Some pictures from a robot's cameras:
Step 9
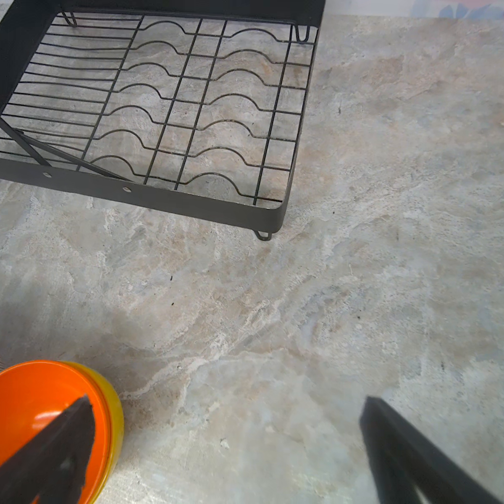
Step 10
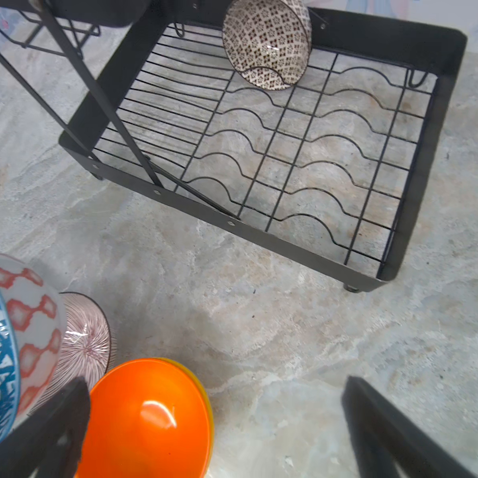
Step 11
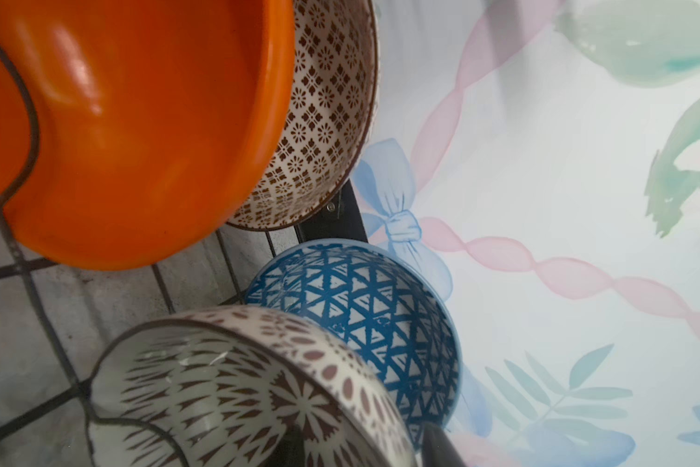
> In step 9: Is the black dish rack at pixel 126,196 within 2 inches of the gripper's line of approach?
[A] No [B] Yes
A
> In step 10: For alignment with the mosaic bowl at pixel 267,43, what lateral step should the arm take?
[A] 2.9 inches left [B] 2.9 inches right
B
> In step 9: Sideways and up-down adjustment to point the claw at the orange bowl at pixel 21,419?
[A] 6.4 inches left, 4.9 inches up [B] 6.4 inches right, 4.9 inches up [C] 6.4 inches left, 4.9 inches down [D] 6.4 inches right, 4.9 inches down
C
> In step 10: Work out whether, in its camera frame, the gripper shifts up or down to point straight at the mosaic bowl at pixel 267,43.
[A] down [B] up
B
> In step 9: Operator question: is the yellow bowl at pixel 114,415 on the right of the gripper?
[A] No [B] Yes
A
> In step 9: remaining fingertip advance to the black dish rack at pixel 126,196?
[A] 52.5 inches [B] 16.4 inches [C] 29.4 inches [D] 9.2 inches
D
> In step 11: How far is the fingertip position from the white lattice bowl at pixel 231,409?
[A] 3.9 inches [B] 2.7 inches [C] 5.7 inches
B
